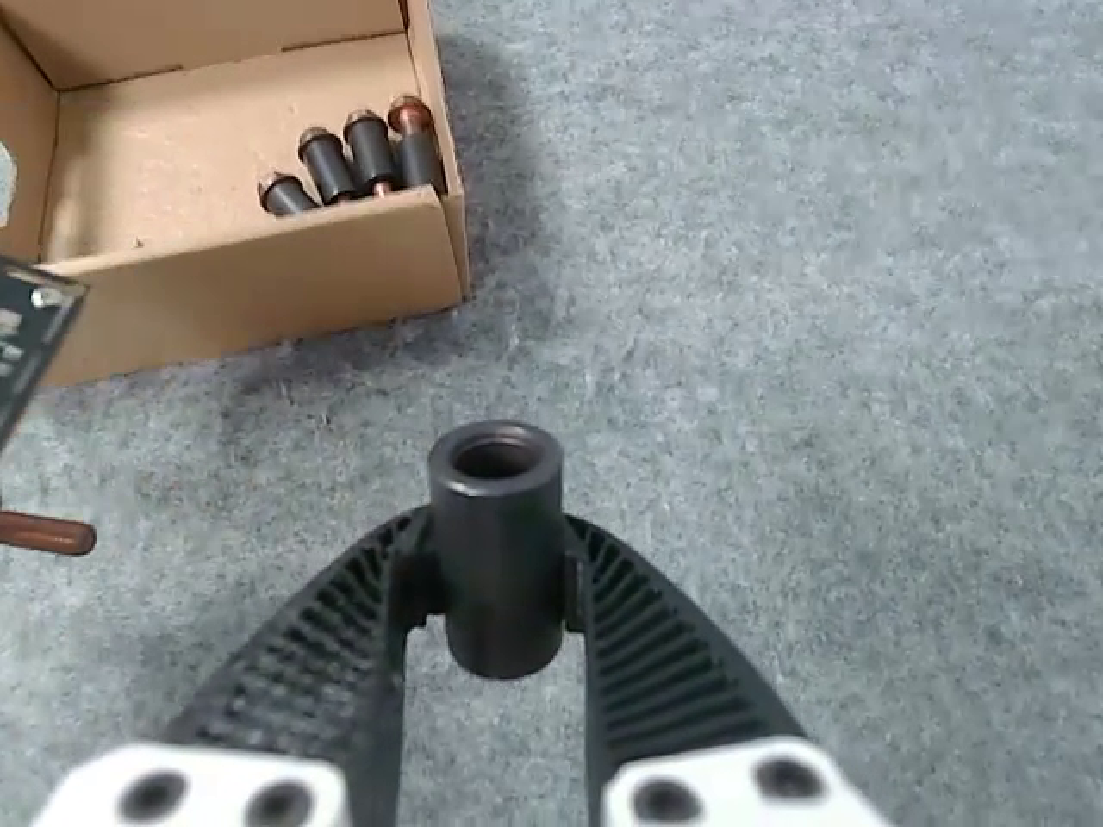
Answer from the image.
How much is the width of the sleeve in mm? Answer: About 19 mm.
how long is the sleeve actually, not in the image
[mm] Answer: About 42 mm.
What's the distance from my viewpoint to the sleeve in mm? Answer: About 114 mm.
